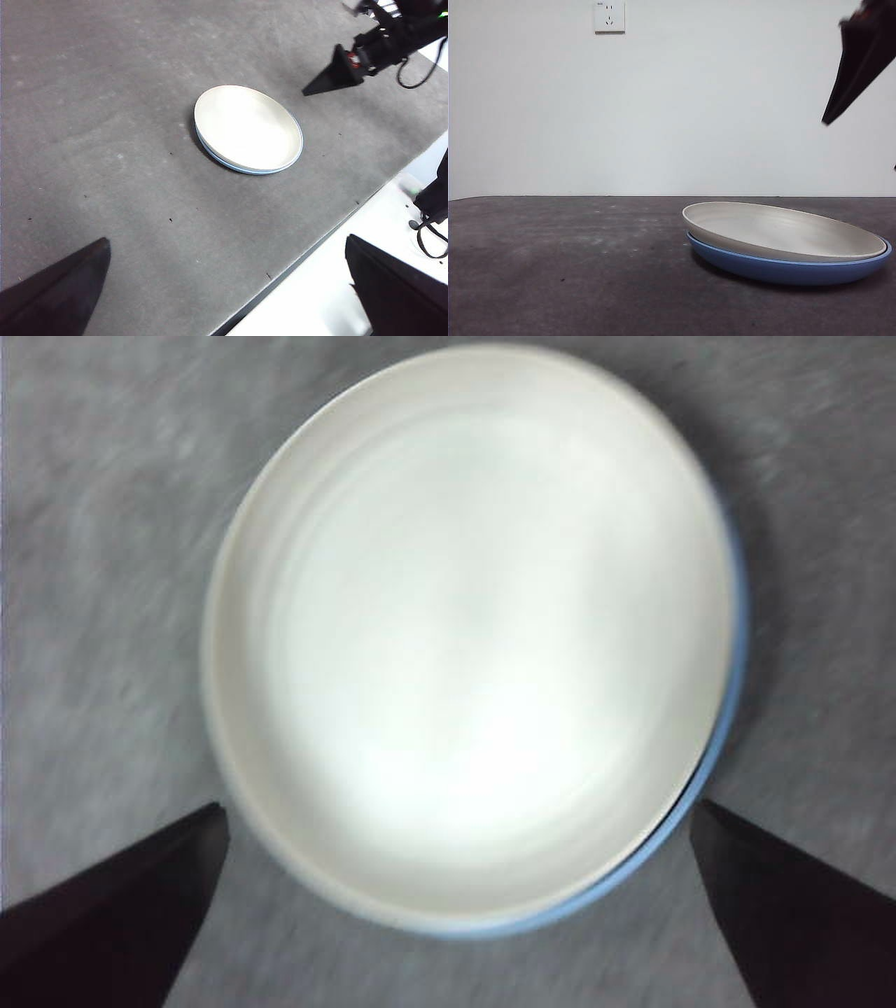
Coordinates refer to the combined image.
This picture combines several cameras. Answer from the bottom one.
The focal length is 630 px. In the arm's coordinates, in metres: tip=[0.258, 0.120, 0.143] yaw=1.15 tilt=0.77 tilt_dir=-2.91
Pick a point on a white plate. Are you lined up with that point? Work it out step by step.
White plate: pixel (469, 630)
Going straight down, the gripper lands at: (614, 818)
Gap right in the picture ~ -0.058 m
Gap up in the picture ~ 0.073 m
Picture right, in the arm's axes = (cos(yaw), sin(yaw)) = (cos(1.15), sin(1.15)) = (0.408, 0.913)
Picture up, in the arm's axes = (-sin(yaw), cos(yaw)) = (-0.913, 0.408)
Move = gap right * picture right + gap up * picture up = -0.058 * (0.408, 0.913) + 0.073 * (-0.913, 0.408) = (-0.090, -0.023) m
Target = tip + move = (0.258, 0.120) + (-0.090, -0.023) = (0.168, 0.097) m
Length of the move = sqrt((-0.090)**2 + (-0.023)**2) = 0.093 m
Lined up (within 0.02 m)? 0.093 >= 0.02, so no
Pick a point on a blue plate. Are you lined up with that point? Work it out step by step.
Blue plate: pixel (700, 784)
Going straight down, the gripper lands at: (614, 818)
Gap right in the picture ~ 0.028 m
Gap up in the picture ~ 0.011 m
Picture right, in the arm's axes = (cos(yaw), sin(yaw)) = (cos(1.15), sin(1.15)) = (0.408, 0.913)
Picture up, in the arm's axes = (-sin(yaw), cos(yaw)) = (-0.913, 0.408)
Move = gap right * picture right + gap up * picture up = 0.028 * (0.408, 0.913) + 0.011 * (-0.913, 0.408) = (0.001, 0.030) m
Target = tip + move = (0.258, 0.120) + (0.001, 0.030) = (0.259, 0.150) m
Length of the move = sqrt(0.001**2 + 0.030**2) = 0.030 m
Lined up (within 0.02 m)? 0.030 >= 0.02, so no
